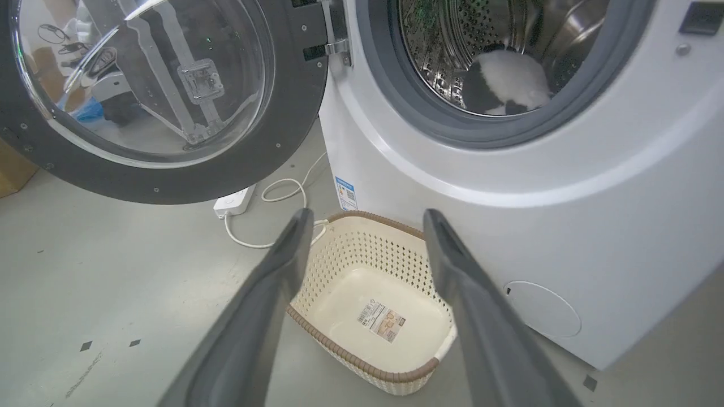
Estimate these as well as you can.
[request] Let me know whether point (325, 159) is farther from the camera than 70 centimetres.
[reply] yes
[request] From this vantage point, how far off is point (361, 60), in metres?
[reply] 0.450 metres
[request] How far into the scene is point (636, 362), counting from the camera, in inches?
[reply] 16.5 inches
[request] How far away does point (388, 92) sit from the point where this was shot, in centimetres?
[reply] 44.1 centimetres
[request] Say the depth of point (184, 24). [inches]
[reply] 12.7 inches
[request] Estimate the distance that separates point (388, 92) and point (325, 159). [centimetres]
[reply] 63.1 centimetres
